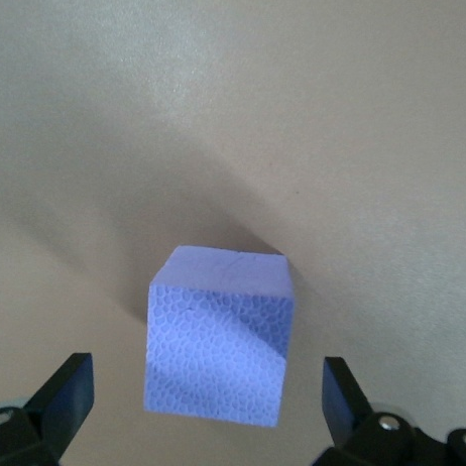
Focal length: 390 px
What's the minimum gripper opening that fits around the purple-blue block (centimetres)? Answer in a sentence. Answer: From the image, the width of the purple-blue block is estimated at 5.7cm.
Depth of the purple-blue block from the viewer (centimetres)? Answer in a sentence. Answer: Looking through the camera, the purple-blue block is about 15.8cm away.
